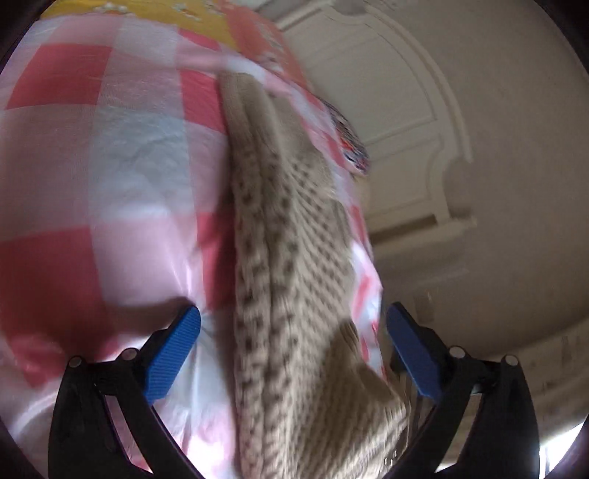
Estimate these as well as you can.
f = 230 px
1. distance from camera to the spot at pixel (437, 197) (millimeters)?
852 millimeters
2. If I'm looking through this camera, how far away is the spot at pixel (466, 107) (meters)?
0.665 meters
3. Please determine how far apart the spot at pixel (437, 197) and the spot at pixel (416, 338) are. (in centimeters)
100.5 centimeters
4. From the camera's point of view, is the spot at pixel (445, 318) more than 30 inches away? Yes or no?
yes
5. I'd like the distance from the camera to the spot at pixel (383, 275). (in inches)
42.6 inches
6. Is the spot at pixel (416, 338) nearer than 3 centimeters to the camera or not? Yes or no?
no
